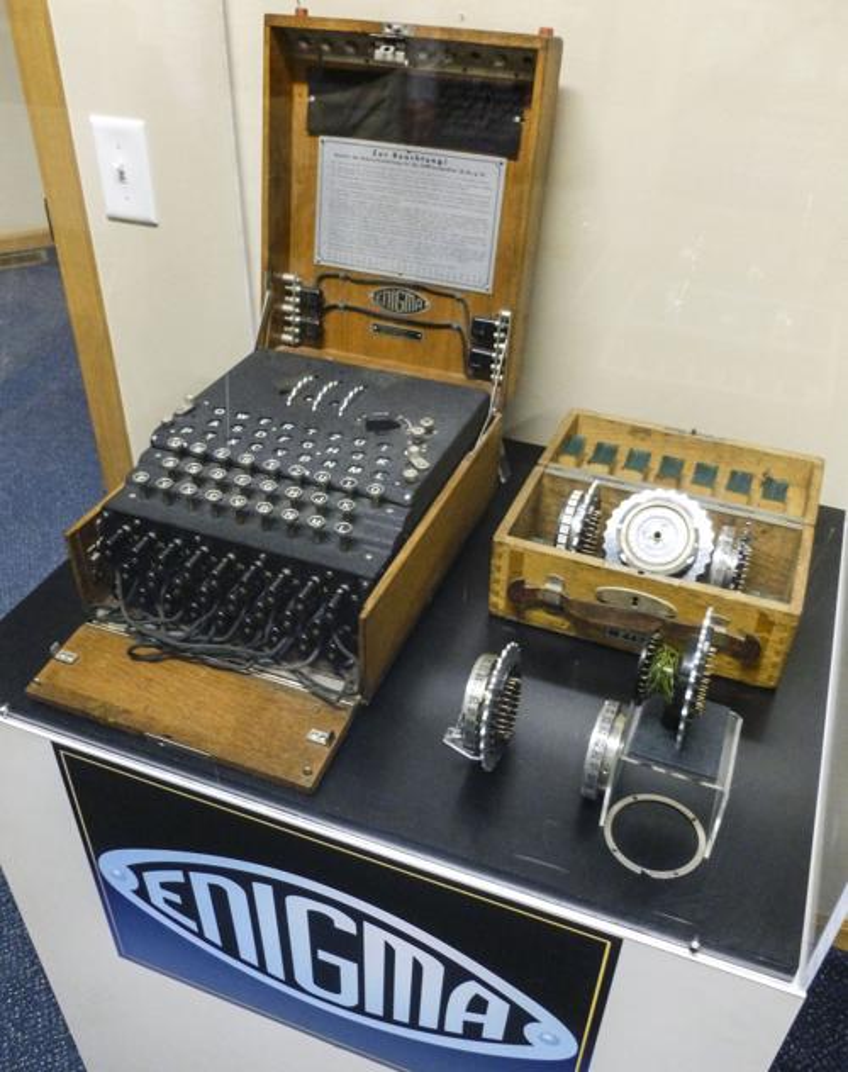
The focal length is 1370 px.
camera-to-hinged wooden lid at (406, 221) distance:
1254 millimetres
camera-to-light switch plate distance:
1438 millimetres
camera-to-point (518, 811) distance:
989 millimetres
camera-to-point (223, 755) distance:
1008 millimetres
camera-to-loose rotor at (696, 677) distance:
958 millimetres
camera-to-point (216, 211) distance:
1424 millimetres
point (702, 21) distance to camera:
1143 millimetres
